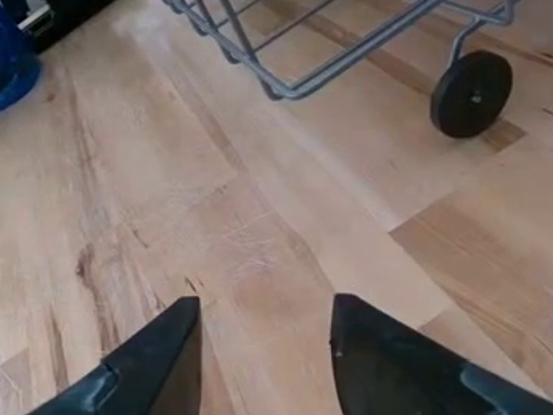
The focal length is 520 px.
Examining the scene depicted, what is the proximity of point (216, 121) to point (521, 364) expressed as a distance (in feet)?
0.89

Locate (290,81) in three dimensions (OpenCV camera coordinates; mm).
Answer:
(9, -94, 398)

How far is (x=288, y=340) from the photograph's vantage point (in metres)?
0.25

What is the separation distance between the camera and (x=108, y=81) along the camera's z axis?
20.97 inches

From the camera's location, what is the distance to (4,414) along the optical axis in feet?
0.94

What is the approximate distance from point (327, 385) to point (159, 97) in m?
0.32

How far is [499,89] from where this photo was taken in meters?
0.28

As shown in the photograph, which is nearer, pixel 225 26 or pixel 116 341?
pixel 116 341

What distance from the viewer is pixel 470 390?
0.07 metres

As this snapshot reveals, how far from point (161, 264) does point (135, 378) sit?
0.859 ft

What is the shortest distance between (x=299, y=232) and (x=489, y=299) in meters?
0.10

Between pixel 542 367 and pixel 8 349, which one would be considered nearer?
pixel 542 367

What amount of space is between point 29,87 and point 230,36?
0.943ft

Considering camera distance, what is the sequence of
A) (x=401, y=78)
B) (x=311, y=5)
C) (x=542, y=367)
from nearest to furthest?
(x=542, y=367)
(x=401, y=78)
(x=311, y=5)

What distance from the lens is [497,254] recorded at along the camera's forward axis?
0.797 ft

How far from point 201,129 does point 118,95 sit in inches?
5.75

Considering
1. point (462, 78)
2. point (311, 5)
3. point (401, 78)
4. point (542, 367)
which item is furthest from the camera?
point (311, 5)

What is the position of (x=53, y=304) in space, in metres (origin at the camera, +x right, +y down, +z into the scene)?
(-0.152, 0.066, 0.336)

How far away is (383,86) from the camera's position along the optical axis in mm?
352

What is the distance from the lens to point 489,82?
27.0cm

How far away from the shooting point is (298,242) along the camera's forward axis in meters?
0.29

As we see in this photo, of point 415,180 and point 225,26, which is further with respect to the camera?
point 225,26

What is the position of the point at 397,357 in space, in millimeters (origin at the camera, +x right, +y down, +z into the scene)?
(18, 22, 77)
